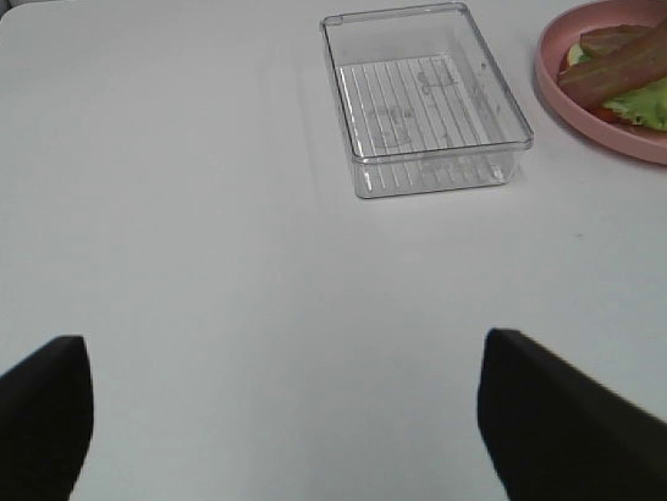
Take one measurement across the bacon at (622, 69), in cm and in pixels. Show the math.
Actual size ≈ 3.5 cm
Opposite edges: (614, 52), (633, 89)
Size in the image = √((633 − 614)² + (89 − 52)²) = 42 px
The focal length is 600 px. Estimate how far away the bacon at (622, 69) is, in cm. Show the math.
Distance from the camera = focal length × actual size ÷ size in the image = 600 × 3.5 ÷ 42 = 50.0 cm
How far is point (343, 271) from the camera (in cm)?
43.0
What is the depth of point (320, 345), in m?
0.393
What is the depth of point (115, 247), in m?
0.455
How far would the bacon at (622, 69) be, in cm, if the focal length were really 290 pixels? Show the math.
Distance from the camera = focal length × actual size ÷ size in the image = 290 × 3.5 ÷ 42 = 24.2 cm
